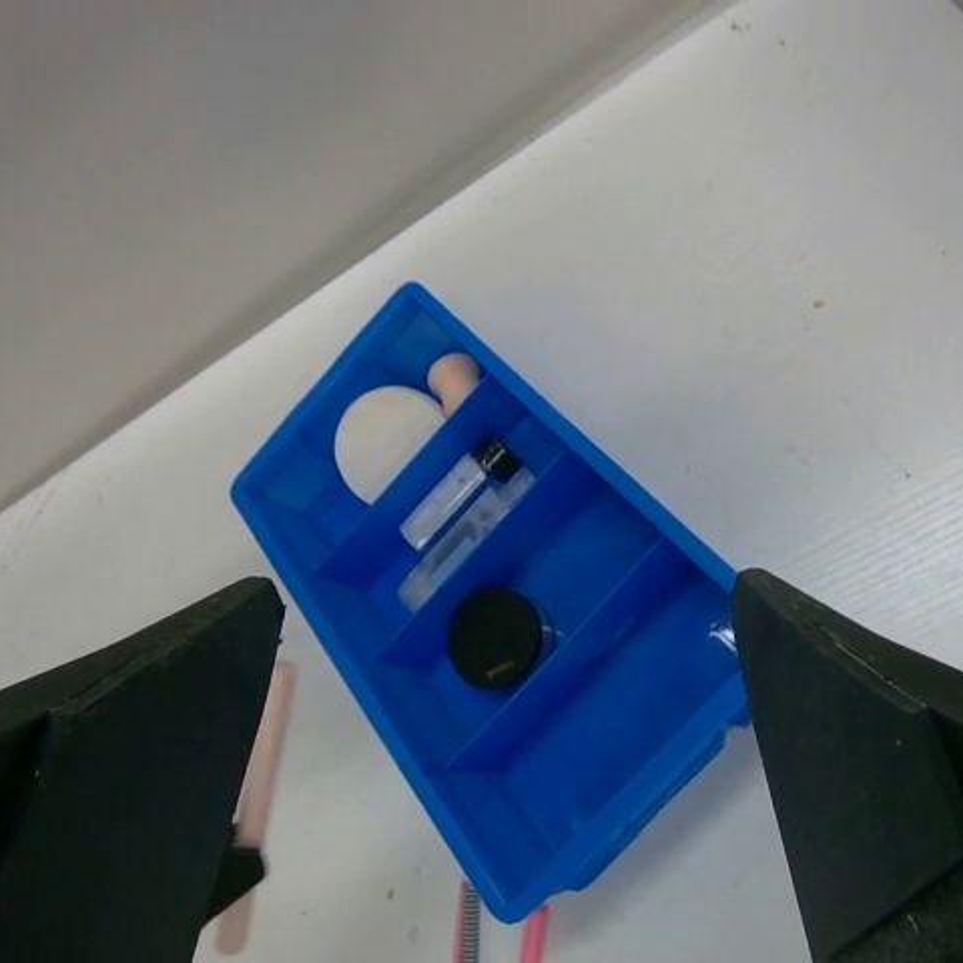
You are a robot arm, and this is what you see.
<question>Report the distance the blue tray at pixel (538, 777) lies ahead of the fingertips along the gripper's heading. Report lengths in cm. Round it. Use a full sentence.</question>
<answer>The remaining forward travel before the fingers are even with the blue tray at pixel (538, 777) is 9 centimetres.</answer>
